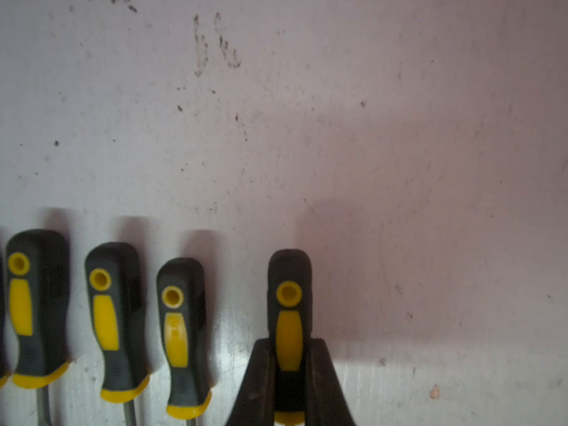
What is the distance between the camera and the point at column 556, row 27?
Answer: 9.0 cm
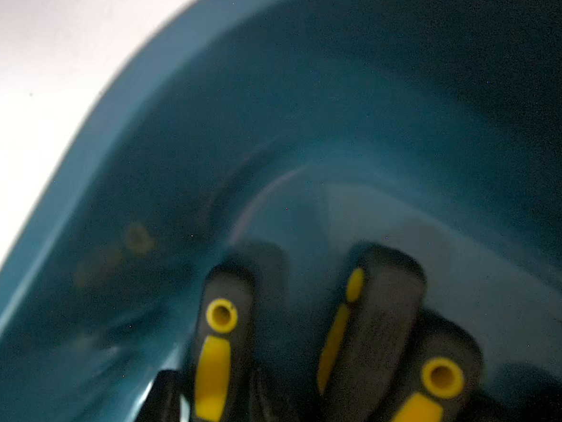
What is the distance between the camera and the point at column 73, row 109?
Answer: 10.5 cm
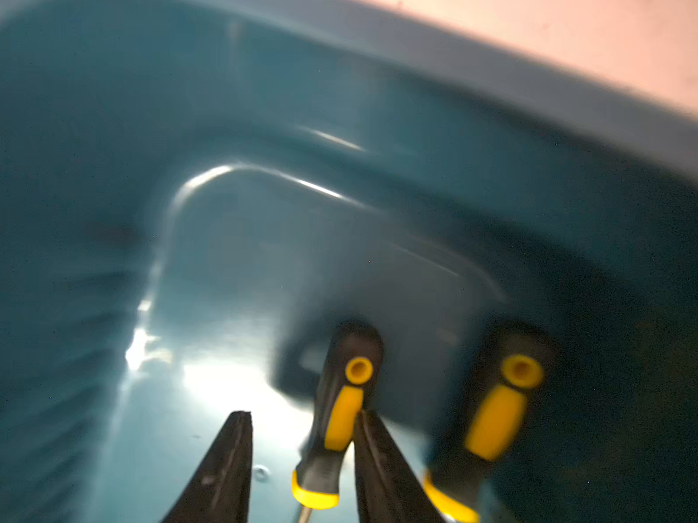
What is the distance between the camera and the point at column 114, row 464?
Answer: 12.4 cm
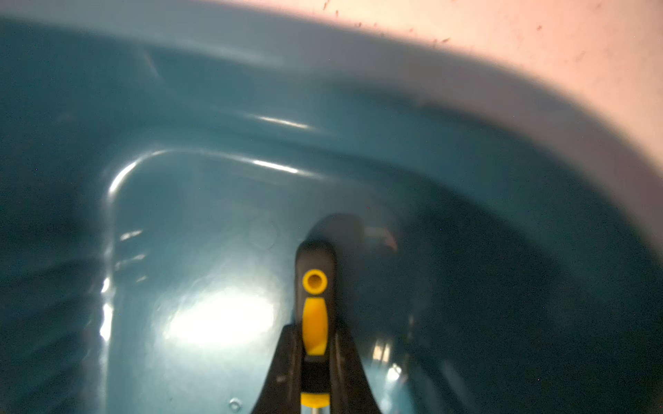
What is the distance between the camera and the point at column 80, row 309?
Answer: 9.0 cm
